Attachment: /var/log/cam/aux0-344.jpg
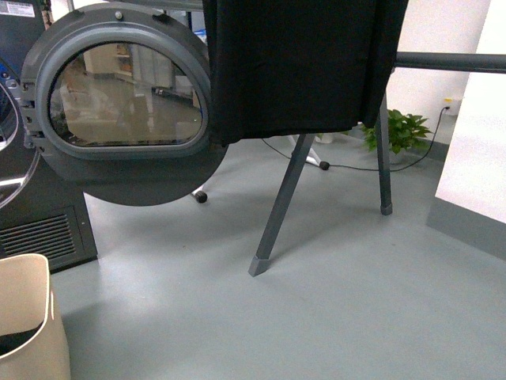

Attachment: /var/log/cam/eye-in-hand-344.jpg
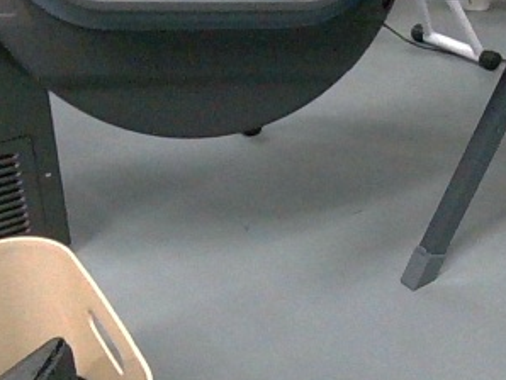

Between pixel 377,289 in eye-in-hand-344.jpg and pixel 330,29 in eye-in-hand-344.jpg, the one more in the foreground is pixel 330,29 in eye-in-hand-344.jpg.
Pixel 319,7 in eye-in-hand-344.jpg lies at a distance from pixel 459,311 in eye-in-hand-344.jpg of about 0.479 metres.
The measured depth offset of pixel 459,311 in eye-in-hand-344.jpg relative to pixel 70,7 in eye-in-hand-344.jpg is 0.234 metres.
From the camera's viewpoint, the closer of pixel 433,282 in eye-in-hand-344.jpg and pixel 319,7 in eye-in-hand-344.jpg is pixel 319,7 in eye-in-hand-344.jpg.
